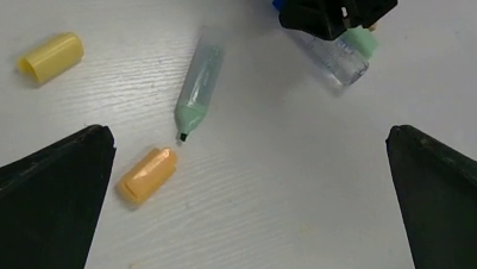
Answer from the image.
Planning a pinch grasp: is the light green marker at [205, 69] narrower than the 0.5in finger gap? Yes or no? No.
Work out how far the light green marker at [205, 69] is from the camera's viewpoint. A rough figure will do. 15in.
